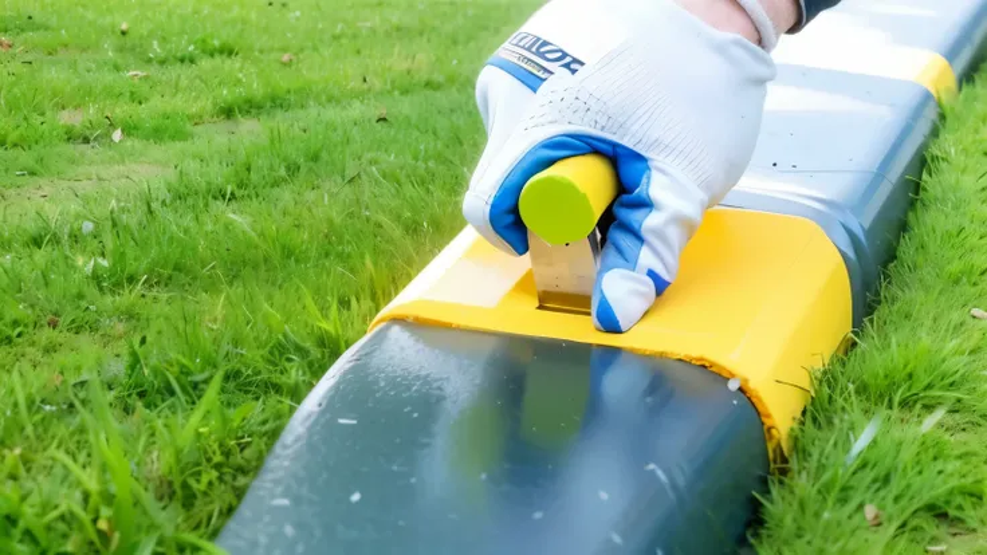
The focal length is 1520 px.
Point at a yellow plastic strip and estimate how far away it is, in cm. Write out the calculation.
Position in the image: (702, 318)
Endpoints: (388, 306), (850, 314)
Span in the image = √((850 - 388)² + (314 - 306)²) = 462 px
Actual span ≈ 22.8 cm
Depth = focal length · actual span / span in the image = 1520 · 22.8 / 462 = 75.0 cm
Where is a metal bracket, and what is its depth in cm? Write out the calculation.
Position in the image: (565, 272)
Endpoints: (563, 244), (566, 311)
Span in the image = √((566 - 563)² + (311 - 244)²) = 67 px
Actual span ≈ 3.2 cm
Depth = focal length · actual span / span in the image = 1520 · 3.2 / 67 = 72.6 cm
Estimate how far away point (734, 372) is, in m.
0.69
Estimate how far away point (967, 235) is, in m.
0.91
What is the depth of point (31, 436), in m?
0.67
